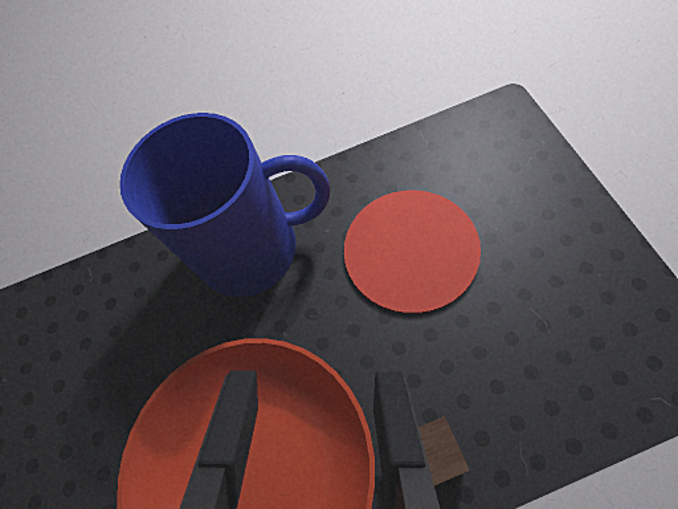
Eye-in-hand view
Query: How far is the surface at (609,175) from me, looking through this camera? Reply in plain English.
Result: The distance from the camera to the surface at (609,175) comes out to 35.0 centimetres.
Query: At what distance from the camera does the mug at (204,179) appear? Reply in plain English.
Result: The depth at the mug at (204,179) is 33.5 centimetres.
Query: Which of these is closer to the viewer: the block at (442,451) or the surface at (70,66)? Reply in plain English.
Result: Checking the block at (442,451) against the surface at (70,66), the one with less depth is the block at (442,451).
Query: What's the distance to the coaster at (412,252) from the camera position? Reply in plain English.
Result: The coaster at (412,252) lies at roughly 34.0 centimetres from the camera.
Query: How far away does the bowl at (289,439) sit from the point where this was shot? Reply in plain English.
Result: Looking through the camera, the bowl at (289,439) is about 29.7 centimetres away.
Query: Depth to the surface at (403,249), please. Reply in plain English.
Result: The depth of the surface at (403,249) is 34.2 centimetres.
